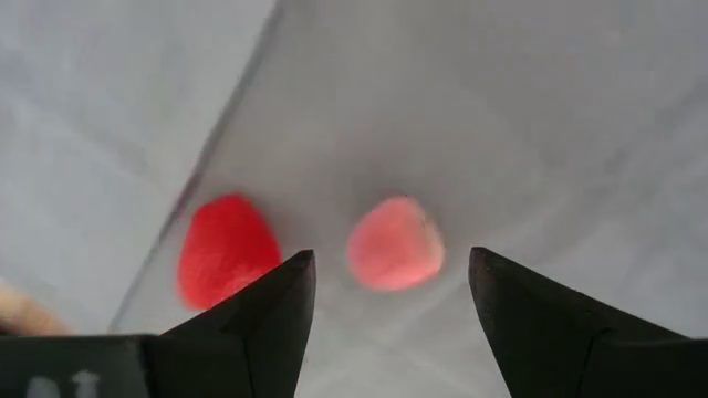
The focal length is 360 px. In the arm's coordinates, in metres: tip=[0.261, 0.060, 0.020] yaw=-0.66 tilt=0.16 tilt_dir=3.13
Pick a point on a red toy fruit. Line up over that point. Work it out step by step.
Red toy fruit: pixel (229, 249)
Spot straight below the gripper: (392, 243)
Offset right in the picture ~ -0.059 m
Offset up in the picture ~ -0.006 m
Picture right, in the arm's axes = (cos(yaw), sin(yaw)) = (cos(-0.66), sin(-0.66)) = (0.790, -0.613)
Picture up, in the arm's axes = (-sin(yaw), cos(yaw)) = (0.613, 0.790)
Move = offset right * picture right + offset up * picture up = -0.059 * (0.790, -0.613) + (-0.006) * (0.613, 0.790) = (-0.050, 0.031) m
Target = tip + move = (0.261, 0.060) + (-0.050, 0.031) = (0.211, 0.091) m
Distance to move = sqrt((-0.050)**2 + 0.031**2) = 0.059 m
Lined up to begin with (within 0.02 m)? 0.059 >= 0.02, so no
